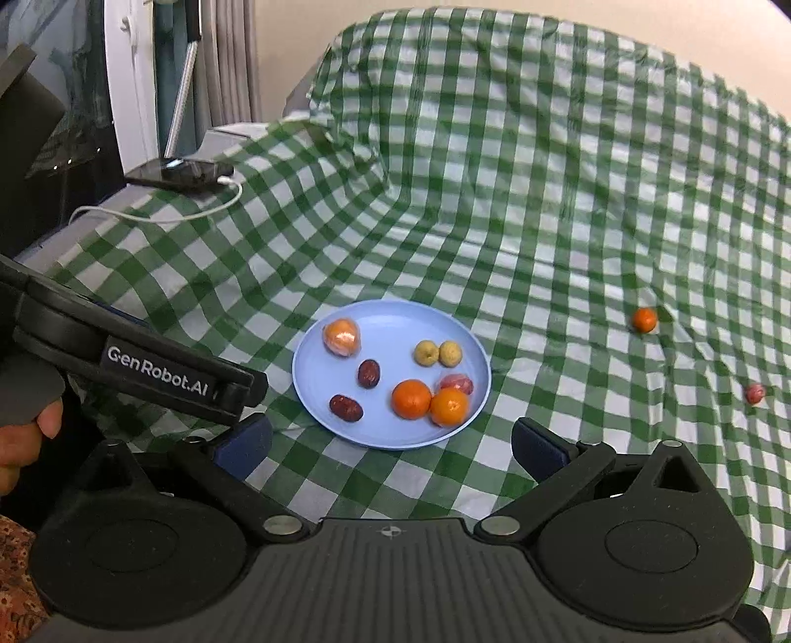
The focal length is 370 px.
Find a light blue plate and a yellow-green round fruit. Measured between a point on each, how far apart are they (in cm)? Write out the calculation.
Light blue plate: at (394, 327), depth ~ 42.7 cm
Yellow-green round fruit: at (426, 353), depth ~ 38.2 cm
Difference across the image ~ 4.4 cm
Depth difference = 42.7 - 38.2 = 4.5 cm
Distance = sqrt(difference across the image**2 + depth difference**2) = sqrt(4.4**2 + 4.5**2) = 6.3 cm
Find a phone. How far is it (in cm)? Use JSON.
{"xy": [179, 175], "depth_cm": 37.6}
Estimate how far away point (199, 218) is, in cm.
37.0
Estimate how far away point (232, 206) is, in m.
0.410
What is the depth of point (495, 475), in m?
0.297
